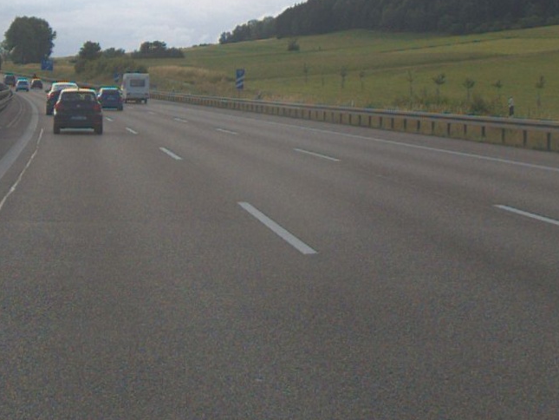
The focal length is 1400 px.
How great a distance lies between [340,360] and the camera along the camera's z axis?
26.8ft

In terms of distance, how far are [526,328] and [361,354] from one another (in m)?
1.58

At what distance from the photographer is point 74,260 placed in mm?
12445

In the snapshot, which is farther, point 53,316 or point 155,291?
point 155,291

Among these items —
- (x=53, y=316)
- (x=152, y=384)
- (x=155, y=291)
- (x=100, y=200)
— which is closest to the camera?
(x=152, y=384)

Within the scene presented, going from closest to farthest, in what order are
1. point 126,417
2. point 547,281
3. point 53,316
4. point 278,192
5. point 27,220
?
point 126,417 < point 53,316 < point 547,281 < point 27,220 < point 278,192

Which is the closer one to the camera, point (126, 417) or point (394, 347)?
point (126, 417)

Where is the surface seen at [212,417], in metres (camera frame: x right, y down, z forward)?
(-0.32, 0.92, 6.66)

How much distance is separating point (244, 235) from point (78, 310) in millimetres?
5278

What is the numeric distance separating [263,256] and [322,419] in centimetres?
631

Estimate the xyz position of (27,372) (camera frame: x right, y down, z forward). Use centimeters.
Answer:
(-136, 84, 755)

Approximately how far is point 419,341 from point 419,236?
20.7ft

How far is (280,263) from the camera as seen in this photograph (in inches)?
491

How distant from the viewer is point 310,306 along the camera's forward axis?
10.0 metres

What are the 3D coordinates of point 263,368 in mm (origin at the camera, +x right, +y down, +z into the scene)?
(-99, 826, 7859)

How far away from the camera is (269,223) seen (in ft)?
53.2

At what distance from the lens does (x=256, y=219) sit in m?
16.7

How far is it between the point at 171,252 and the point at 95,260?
92 centimetres

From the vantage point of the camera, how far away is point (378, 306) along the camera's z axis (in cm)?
1015

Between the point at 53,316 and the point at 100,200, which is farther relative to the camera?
the point at 100,200

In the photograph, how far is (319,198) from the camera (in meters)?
20.1

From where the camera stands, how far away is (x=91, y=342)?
844cm

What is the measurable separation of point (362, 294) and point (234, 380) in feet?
11.0
